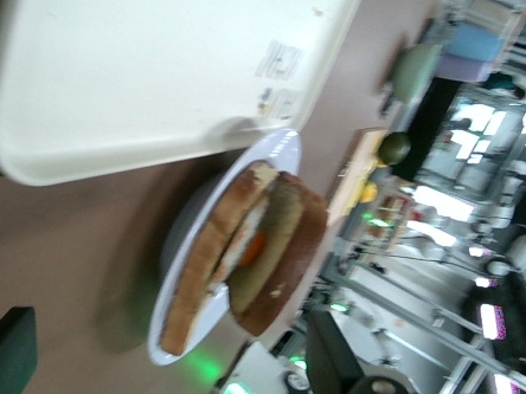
Say the depth of the plate located at (277, 148). (Unit: metres) Just the number.
=> 0.375
What vertical correction in the tool frame aligns the tool tip with the plate located at (277, 148) (metres)? Just the number. Count up as positive.
=> 0.055
For alignment with the plate located at (277, 148), is a left correction of the hand required? True or false?
=> False
